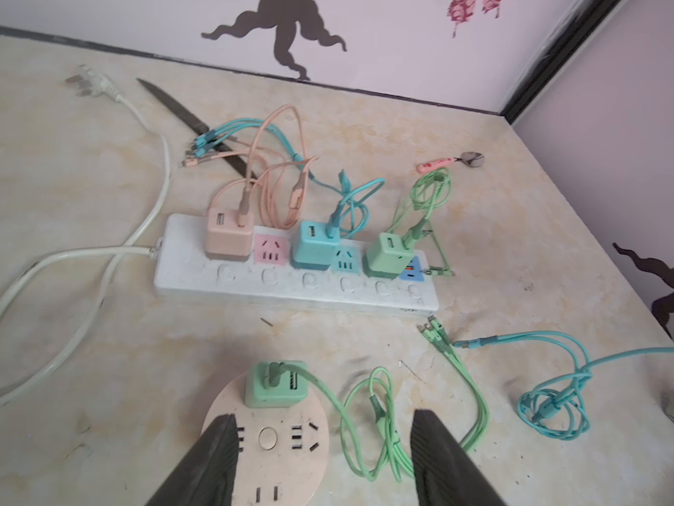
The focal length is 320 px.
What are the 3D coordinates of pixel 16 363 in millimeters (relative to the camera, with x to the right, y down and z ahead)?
(-244, 79, 235)

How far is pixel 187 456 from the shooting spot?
0.074 meters

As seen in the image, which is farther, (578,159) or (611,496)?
(578,159)

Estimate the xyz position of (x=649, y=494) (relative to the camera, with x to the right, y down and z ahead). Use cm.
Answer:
(35.4, 25.8, 39.2)

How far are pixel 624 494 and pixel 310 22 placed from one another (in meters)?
0.735

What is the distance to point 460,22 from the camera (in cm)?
65.2

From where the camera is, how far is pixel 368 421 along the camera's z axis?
0.314 meters

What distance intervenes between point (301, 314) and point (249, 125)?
26.2cm

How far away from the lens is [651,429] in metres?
0.446

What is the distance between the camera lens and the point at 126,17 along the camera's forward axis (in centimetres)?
44.8

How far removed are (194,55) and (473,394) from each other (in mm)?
609

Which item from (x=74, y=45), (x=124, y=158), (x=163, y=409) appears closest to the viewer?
(x=163, y=409)

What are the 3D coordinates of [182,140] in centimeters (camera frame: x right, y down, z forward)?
(-19.8, -13.5, 40.3)

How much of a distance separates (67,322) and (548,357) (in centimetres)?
54.4

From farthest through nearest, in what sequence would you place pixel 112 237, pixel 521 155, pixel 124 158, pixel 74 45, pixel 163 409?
1. pixel 521 155
2. pixel 74 45
3. pixel 124 158
4. pixel 112 237
5. pixel 163 409

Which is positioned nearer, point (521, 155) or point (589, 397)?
point (589, 397)

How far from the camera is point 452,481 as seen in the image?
70 millimetres

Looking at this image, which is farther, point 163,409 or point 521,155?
point 521,155

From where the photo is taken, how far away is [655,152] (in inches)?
25.49

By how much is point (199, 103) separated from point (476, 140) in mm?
544

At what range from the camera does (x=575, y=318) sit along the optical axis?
50.9 cm

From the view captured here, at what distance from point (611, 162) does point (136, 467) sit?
3.025 ft

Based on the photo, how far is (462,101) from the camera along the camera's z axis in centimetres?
80.2
